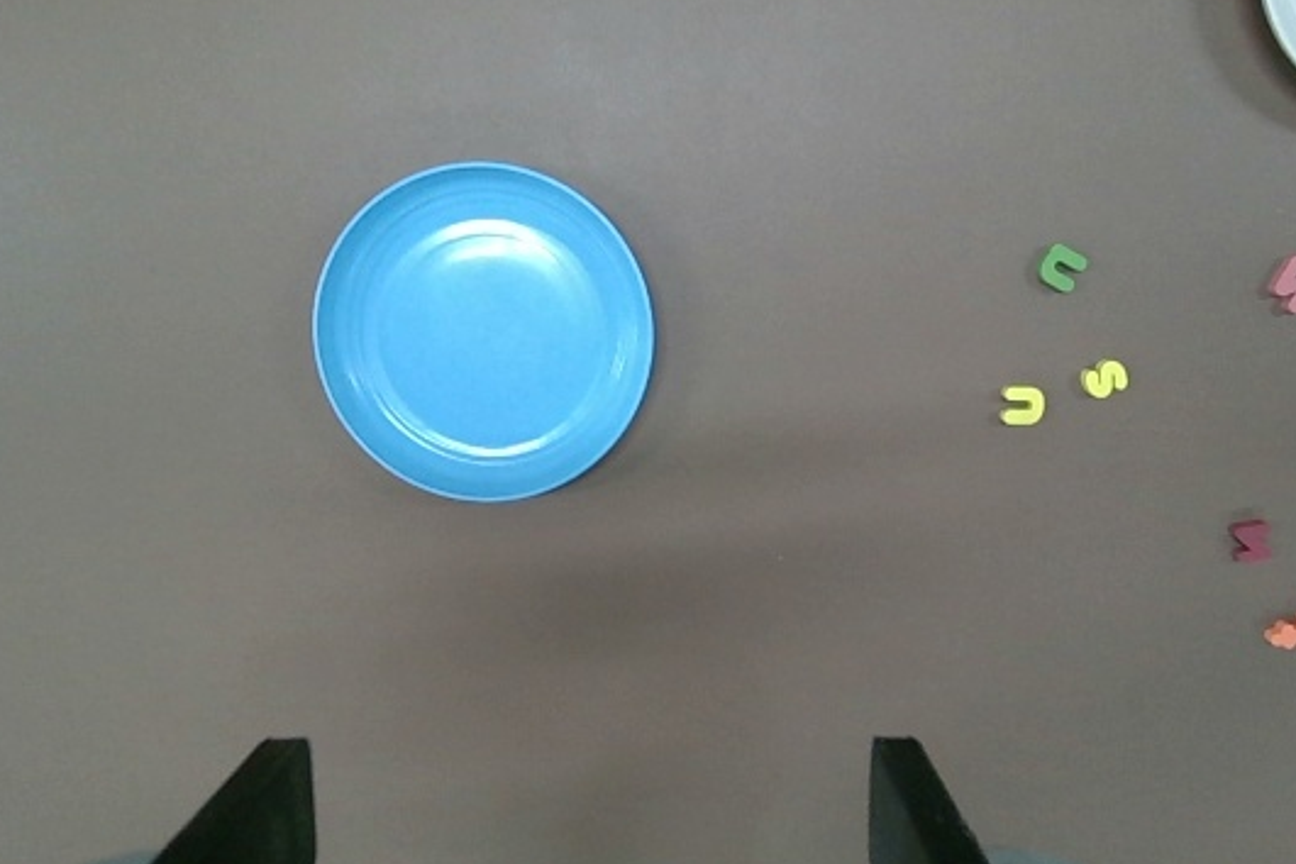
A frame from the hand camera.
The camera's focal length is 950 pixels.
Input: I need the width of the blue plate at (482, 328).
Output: 7.8 in.
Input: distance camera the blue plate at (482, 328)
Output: 22.3 in.
